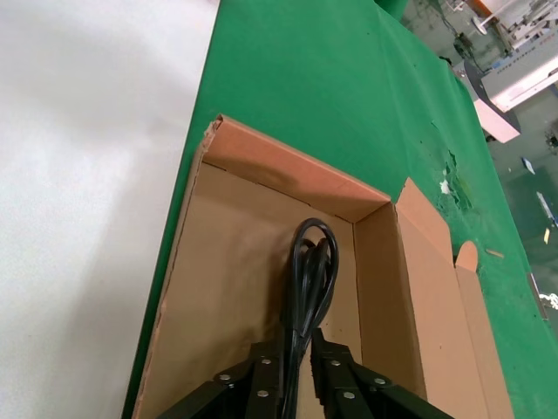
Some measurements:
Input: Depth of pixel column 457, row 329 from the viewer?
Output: 35.2 cm
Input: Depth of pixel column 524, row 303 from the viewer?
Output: 49.6 cm
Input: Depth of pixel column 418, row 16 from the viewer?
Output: 368.4 cm
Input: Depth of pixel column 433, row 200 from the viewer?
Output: 47.5 cm
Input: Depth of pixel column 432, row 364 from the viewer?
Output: 26.2 cm
